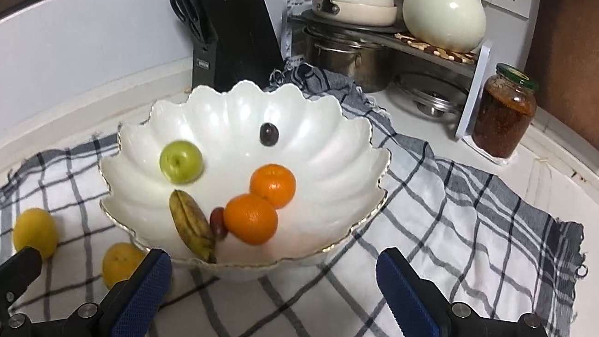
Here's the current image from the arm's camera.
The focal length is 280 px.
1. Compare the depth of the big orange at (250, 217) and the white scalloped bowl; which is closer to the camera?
It's the big orange.
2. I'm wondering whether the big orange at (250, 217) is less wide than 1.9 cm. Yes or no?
No
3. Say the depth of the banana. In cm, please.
Depth: 23.0 cm.
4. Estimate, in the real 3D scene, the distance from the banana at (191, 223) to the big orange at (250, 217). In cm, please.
I'd say 5.0 cm.
